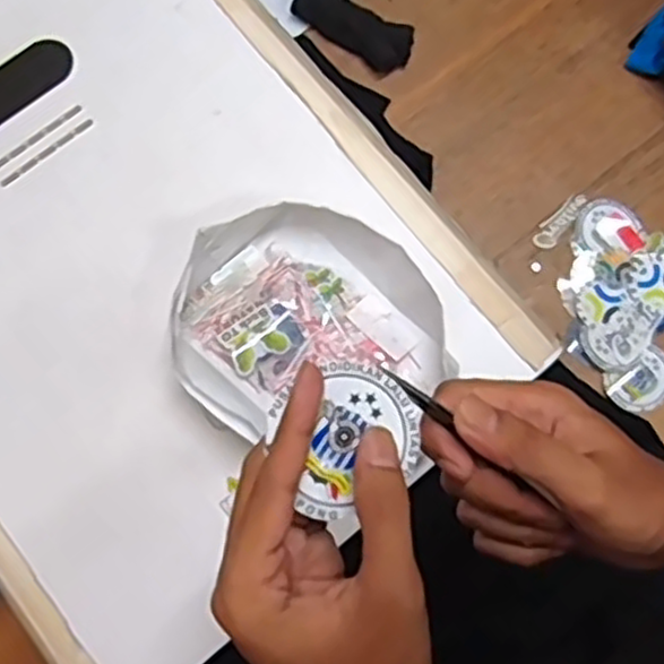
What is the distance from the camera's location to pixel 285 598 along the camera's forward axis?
1.020 feet

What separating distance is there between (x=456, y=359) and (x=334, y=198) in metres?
0.150

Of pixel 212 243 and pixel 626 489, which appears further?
pixel 212 243

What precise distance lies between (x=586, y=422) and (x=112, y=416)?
352 millimetres

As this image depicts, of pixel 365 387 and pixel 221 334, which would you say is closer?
pixel 365 387

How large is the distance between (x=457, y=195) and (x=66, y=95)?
356 millimetres

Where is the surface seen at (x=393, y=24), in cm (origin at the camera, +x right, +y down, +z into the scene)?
(6.1, -30.7, 78.7)

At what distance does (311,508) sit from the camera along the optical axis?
1.093 ft

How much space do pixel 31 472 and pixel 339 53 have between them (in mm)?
491

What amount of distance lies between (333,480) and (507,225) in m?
0.482

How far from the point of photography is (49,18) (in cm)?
62.9

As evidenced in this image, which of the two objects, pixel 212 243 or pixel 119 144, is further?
pixel 119 144

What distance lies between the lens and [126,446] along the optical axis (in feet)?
1.897

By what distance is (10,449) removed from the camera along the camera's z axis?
576mm

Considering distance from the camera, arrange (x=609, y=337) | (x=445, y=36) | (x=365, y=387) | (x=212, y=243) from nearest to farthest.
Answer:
(x=365, y=387) < (x=212, y=243) < (x=609, y=337) < (x=445, y=36)

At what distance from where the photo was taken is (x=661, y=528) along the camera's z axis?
1.137ft

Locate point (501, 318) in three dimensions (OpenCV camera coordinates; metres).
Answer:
(0.122, -0.010, 0.577)

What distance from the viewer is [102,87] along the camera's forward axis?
2.020 ft

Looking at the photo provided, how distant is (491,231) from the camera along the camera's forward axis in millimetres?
758

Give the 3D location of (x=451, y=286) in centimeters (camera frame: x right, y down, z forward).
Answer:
(8.6, -3.3, 57.7)

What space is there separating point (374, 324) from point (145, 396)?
172 millimetres

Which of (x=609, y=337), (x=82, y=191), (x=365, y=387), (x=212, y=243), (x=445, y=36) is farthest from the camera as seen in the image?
(x=445, y=36)

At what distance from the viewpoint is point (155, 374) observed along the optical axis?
58.6cm
